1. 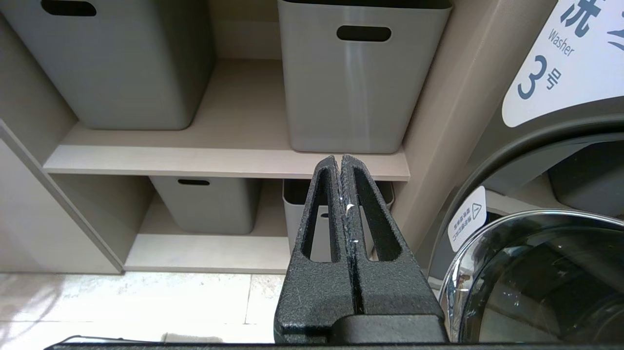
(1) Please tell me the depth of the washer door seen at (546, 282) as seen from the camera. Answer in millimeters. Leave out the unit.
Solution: 293
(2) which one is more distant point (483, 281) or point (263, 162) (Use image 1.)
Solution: point (263, 162)
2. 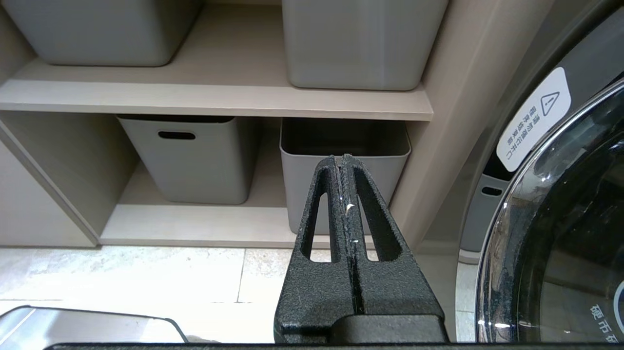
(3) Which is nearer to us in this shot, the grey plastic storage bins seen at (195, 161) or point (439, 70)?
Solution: point (439, 70)
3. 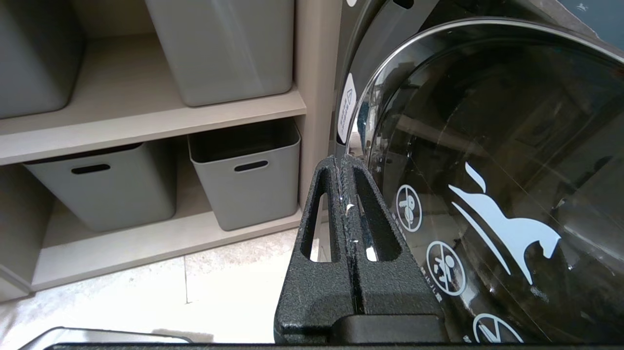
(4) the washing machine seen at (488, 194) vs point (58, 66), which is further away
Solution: point (58, 66)
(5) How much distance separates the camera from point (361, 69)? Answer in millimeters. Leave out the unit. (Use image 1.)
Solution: 505
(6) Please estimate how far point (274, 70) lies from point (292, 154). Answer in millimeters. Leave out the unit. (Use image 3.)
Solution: 210
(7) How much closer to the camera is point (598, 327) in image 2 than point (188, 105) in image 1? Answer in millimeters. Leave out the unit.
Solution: 429
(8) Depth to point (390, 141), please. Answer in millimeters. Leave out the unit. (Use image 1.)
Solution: 629
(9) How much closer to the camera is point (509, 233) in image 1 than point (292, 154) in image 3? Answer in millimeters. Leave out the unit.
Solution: 435
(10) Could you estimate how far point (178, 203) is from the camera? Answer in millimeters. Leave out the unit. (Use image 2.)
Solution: 864
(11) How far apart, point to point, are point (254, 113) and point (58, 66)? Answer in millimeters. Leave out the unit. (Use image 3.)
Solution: 396
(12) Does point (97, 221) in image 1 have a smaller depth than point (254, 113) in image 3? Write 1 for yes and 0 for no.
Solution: 0
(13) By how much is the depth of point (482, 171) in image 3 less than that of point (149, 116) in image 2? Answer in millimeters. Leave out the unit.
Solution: 392
